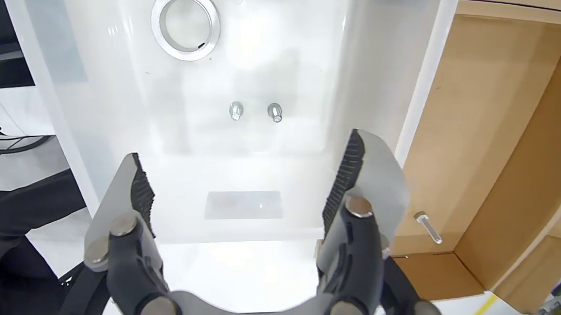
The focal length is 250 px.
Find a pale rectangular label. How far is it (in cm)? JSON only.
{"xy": [245, 205], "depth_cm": 20.0}
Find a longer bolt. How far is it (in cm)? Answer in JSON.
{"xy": [428, 227], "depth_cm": 29.0}
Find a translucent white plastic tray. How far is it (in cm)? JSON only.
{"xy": [394, 11], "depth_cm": 14.5}
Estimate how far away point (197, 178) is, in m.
0.270
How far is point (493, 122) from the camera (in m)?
0.244
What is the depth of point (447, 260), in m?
0.340
